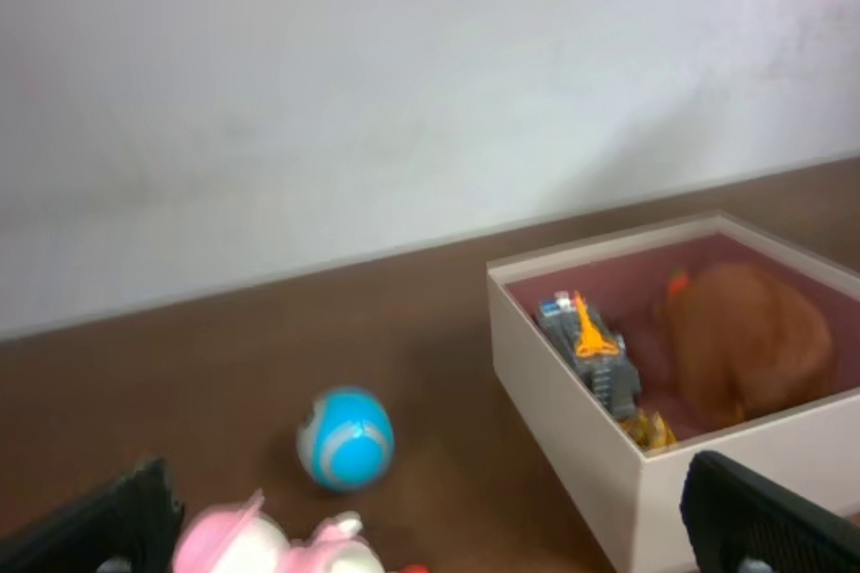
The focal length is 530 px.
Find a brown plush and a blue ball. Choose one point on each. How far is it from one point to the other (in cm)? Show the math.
Brown plush: pixel (748, 328), depth ≈ 31.6 cm
Blue ball: pixel (345, 439), depth ≈ 30.5 cm
Difference in the image plane ≈ 24.8 cm
Depth difference = 31.6 − 30.5 = 1.1 cm
Total distance = √(difference in the image plane² + depth difference²) = √(24.8² + 1.1²) = 24.8 cm
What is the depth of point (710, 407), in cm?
33.8
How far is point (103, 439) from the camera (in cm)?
40.4
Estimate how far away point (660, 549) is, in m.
0.243
